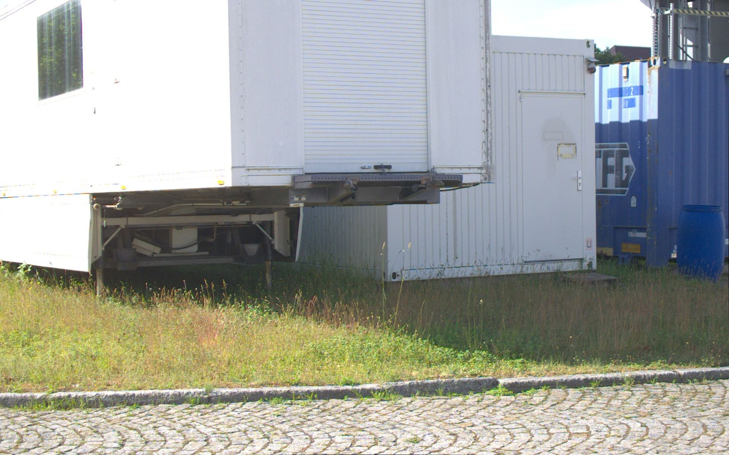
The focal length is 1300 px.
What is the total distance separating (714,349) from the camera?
33.9 feet

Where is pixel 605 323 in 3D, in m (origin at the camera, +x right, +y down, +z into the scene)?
(2.22, 0.92, 11.91)

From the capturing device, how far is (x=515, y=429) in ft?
26.4

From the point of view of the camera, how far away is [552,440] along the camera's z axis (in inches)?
305

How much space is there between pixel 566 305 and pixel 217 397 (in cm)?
471

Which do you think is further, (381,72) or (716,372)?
(381,72)

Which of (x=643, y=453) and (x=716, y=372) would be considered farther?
(x=716, y=372)

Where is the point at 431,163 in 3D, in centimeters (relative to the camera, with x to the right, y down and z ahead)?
(59, -51, 1105)

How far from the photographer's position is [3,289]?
1378cm

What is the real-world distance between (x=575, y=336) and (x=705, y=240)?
5.76 metres

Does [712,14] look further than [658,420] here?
Yes

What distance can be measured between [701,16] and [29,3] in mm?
10315

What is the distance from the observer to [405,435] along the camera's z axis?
7.91 meters

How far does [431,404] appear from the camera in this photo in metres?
9.08

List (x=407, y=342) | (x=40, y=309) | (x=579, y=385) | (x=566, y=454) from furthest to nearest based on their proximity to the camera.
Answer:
(x=40, y=309)
(x=407, y=342)
(x=579, y=385)
(x=566, y=454)

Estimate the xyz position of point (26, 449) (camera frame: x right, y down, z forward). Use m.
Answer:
(-1.98, 1.32, 7.66)

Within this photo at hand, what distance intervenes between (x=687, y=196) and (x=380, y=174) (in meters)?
7.15

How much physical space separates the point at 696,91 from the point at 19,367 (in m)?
10.2

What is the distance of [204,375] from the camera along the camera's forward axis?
959cm

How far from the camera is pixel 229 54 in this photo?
407 inches

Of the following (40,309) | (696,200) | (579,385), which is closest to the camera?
(579,385)

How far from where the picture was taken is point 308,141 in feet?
34.2

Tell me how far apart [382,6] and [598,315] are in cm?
352
